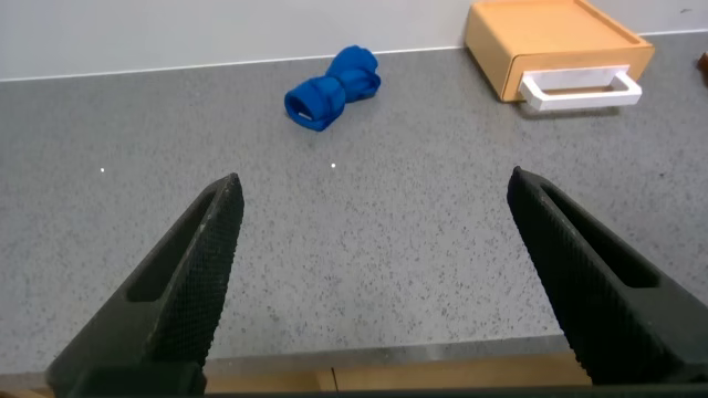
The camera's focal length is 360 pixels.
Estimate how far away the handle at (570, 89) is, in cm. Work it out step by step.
True span ~ 14.0 cm
Endpoints: (521, 92), (636, 85)
Span in pixels = sqrt((636 - 521)**2 + (92 - 85)**2) = 115 px
Depth = focal length * true span / span in pixels = 360 * 14.0 / 115 = 43.8 cm
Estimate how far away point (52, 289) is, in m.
0.304
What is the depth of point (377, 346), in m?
0.259
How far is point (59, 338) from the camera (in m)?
0.272
